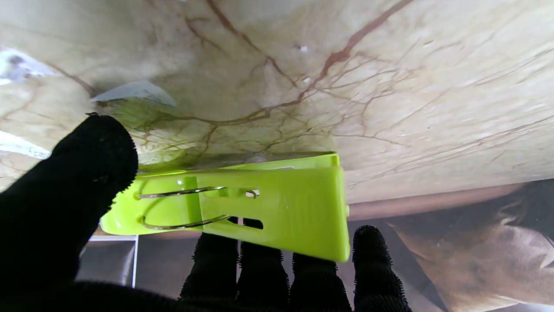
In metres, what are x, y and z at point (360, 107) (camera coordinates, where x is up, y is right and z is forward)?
(0.024, 0.038, 0.100)

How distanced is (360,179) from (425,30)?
191mm

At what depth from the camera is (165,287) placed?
0.527 metres

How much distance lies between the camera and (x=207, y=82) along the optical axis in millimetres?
77

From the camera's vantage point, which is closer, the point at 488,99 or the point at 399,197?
the point at 488,99

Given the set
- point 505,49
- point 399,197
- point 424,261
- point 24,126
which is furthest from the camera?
point 399,197

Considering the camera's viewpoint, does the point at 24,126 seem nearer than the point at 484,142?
Yes

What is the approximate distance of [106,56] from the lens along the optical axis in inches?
2.46

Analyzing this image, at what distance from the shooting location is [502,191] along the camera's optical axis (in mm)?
373

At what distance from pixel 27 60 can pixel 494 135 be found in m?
0.224

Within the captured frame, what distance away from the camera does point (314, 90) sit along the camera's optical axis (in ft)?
0.279

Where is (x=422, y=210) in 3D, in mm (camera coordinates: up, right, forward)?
(-79, 261, 404)

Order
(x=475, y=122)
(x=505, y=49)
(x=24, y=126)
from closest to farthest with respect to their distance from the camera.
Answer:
(x=505, y=49) → (x=24, y=126) → (x=475, y=122)

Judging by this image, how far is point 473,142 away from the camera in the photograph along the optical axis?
0.518ft

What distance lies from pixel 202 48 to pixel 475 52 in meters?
0.082

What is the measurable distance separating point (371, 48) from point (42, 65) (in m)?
0.091

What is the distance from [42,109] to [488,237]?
1.699 feet

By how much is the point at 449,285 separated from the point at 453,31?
0.428 m

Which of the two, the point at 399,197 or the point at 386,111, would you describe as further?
the point at 399,197

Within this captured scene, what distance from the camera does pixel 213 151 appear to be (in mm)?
135

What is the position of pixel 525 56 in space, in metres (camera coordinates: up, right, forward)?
(0.035, 0.083, 0.075)

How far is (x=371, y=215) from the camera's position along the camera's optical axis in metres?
0.430

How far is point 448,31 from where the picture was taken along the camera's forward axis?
6.3 cm
